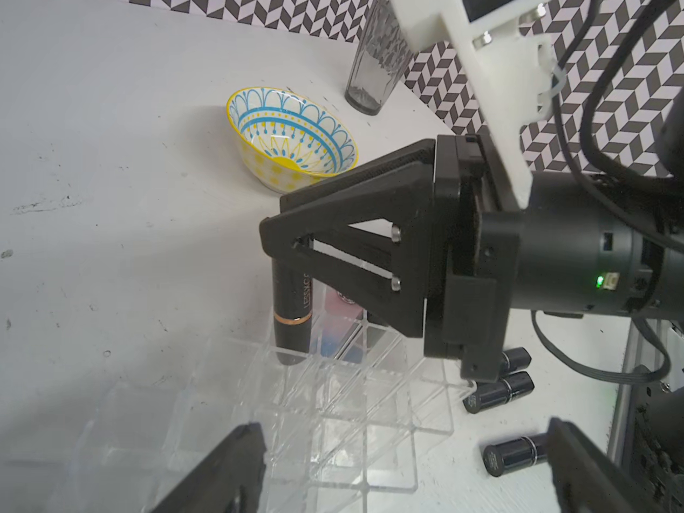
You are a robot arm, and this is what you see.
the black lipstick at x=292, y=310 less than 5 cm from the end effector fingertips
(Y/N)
N.
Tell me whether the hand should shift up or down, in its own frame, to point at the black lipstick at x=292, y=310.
Down.
